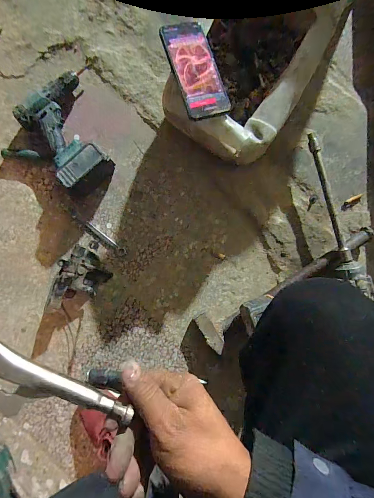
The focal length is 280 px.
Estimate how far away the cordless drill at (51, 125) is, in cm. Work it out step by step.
Edges: (43, 87), (106, 179)
Physical span across the line of sight: about 24.0 cm
Span in the image = sqrt((106 - 43)^2 + (179 - 87)^2) = 112 px
Depth = focal length * physical span / span in the image = 280 * 24.0 / 112 = 60.0 cm
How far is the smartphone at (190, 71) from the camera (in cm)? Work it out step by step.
Edges: (178, 23), (211, 117)
Physical span across the line of sight: about 16.4 cm
Span in the image = sqrt((211 - 178)^2 + (117 - 23)^2) = 100 px
Depth = focal length * physical span / span in the image = 280 * 16.4 / 100 = 45.9 cm
